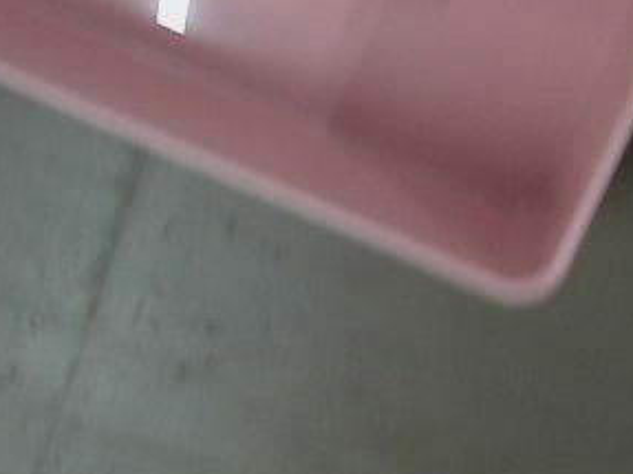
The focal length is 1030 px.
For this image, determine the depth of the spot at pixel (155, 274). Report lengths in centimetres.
42.2 cm
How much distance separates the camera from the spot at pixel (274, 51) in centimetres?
39.3 cm
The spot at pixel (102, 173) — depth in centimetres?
42.0 cm
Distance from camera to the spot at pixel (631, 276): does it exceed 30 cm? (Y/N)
Y
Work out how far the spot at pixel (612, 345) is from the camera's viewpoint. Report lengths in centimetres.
38.4 cm
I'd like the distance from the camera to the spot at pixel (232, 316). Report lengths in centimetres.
41.7 cm
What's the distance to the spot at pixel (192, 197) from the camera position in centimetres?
41.2 cm
